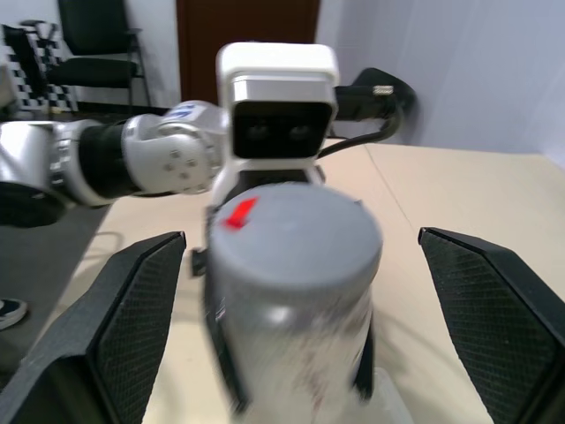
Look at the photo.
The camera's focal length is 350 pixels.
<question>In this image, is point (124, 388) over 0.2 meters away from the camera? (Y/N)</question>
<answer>N</answer>
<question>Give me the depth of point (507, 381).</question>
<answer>0.066 meters</answer>
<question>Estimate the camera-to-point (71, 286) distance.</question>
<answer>0.312 meters</answer>
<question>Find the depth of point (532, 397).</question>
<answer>0.061 meters</answer>
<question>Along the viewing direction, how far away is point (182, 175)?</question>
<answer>0.241 meters</answer>
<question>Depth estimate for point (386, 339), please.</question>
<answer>0.302 meters</answer>
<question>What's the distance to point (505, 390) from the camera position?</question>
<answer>0.067 meters</answer>
